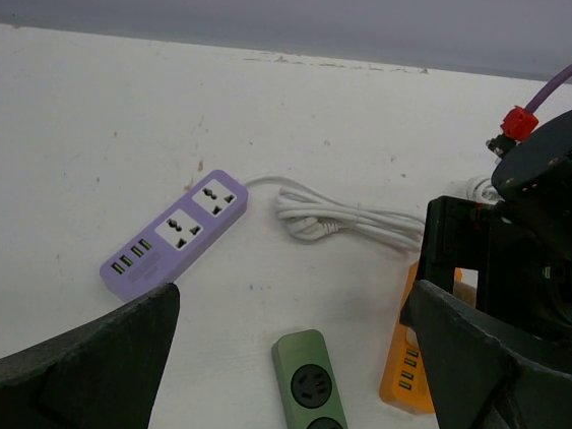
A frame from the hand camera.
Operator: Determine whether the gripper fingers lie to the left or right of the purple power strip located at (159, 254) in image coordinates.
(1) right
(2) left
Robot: 1
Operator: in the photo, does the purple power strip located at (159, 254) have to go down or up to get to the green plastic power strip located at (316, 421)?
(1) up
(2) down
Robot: 2
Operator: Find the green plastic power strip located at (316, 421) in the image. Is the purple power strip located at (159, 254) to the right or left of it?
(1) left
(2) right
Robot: 1
